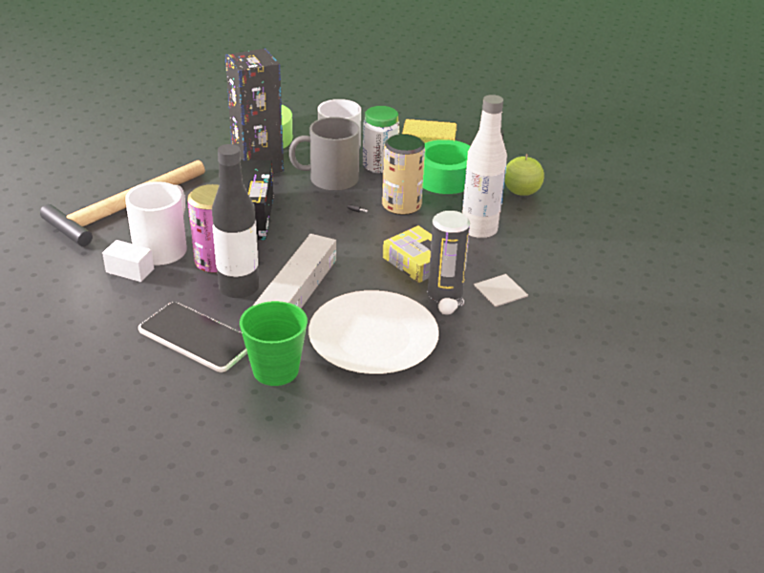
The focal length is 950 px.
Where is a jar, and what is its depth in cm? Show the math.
Position in the image: (376, 135)
Endpoints: (381, 106), (381, 173)
Size in the image = 173 − 106 = 67 px
Physical size ≈ 11.7 cm
Depth = focal length × physical size ÷ size in the image = 950 × 11.7 ÷ 67 = 165.9 cm
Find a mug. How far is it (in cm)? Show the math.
Position in the image: (331, 155)
Endpoints: (323, 188), (325, 117)
Size in the image = √((325 − 323)² + (188 − 117)²) = 71 px
Physical size ≈ 12.5 cm
Depth = focal length × physical size ÷ size in the image = 950 × 12.5 ÷ 71 = 167.3 cm
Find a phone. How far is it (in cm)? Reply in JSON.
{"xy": [196, 336], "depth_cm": 131.9}
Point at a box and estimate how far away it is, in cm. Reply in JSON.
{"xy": [410, 252], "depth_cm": 145.5}
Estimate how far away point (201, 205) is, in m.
1.379
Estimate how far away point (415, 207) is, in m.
1.597
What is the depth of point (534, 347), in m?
1.335
